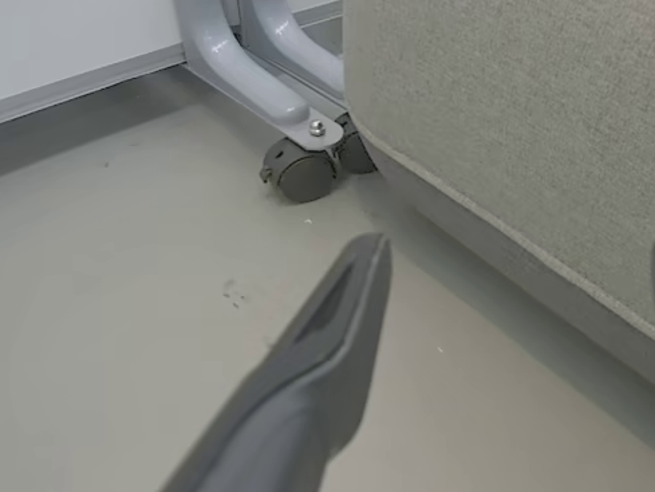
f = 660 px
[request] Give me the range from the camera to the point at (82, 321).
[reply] 53.7 cm
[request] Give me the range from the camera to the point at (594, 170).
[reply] 33.5 cm
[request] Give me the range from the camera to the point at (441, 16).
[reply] 38.3 cm
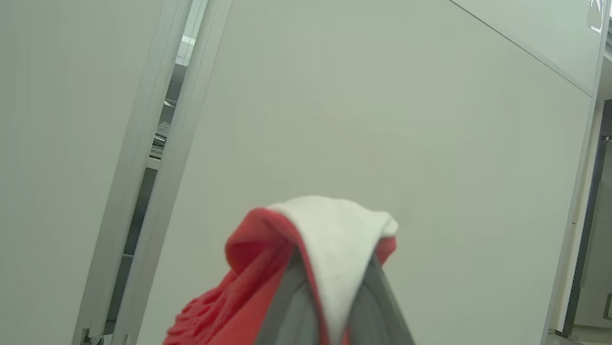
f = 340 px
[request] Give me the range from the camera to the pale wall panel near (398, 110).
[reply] 64.6 cm
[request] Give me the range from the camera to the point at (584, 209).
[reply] 314.8 cm
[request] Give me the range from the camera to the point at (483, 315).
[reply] 73.0 cm
